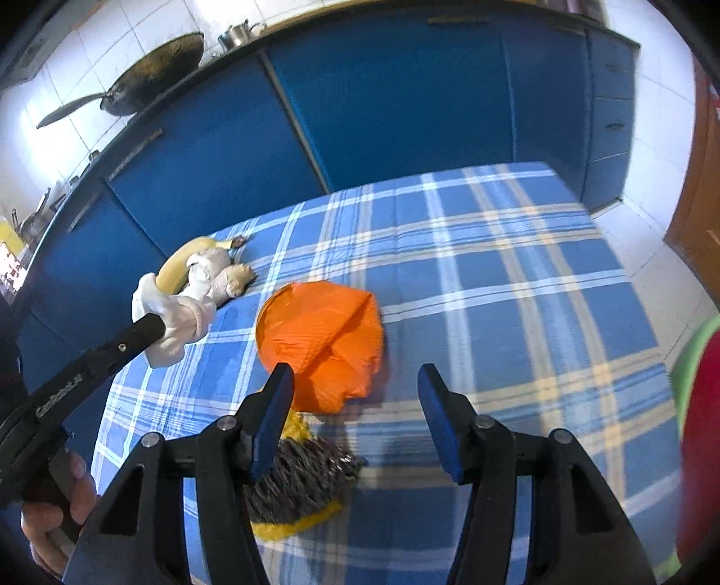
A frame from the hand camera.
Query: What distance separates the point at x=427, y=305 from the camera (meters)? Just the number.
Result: 0.177
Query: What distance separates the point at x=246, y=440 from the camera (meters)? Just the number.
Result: 0.070
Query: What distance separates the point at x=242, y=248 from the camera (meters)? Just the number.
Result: 0.304
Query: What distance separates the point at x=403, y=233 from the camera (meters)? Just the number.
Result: 0.227
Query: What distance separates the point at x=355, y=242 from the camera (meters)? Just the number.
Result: 0.240
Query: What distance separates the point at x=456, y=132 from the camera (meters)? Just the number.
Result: 0.478
